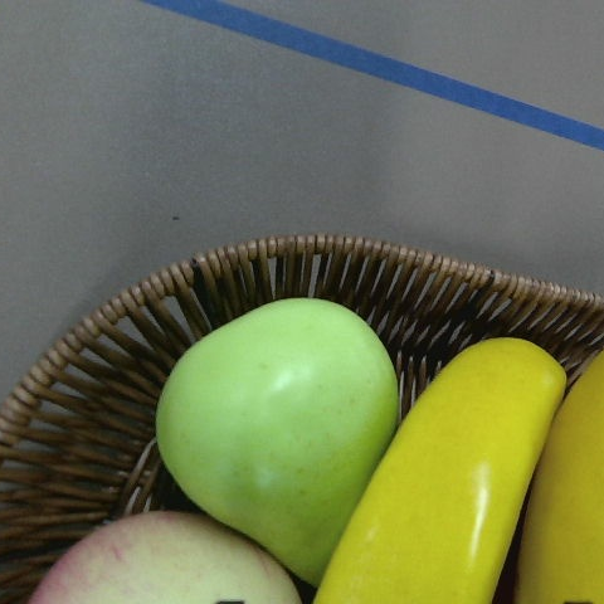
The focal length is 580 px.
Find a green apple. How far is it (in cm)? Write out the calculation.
Pixel: (277, 418)
Edge pixels: (222, 522), (333, 303)
Span in the image = √((333 - 222)² + (522 - 303)²) = 246 px
Physical span ≈ 6.9 cm
Depth = focal length · physical span / span in the image = 580 · 6.9 / 246 = 16.3 cm
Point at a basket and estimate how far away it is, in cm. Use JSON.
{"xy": [64, 462], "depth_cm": 18.4}
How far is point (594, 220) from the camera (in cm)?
27.4
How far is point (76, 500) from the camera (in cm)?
19.0
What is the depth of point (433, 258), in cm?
20.3
